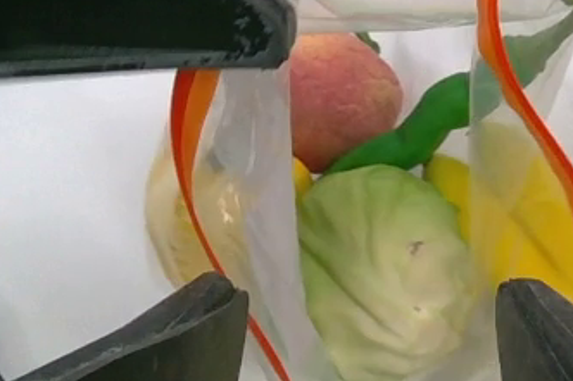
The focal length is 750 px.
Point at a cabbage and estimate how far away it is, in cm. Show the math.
Position in the image: (382, 249)
Edges: (354, 170), (416, 371)
Apparent size = sqrt((416 - 354)^2 + (371 - 170)^2) = 210 px
Actual size: about 8.6 cm
Distance from the camera = focal length * actual size / apparent size = 750 * 8.6 / 210 = 30.7 cm
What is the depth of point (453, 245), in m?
0.295
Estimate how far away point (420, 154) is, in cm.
33.7
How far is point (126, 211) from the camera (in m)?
0.468
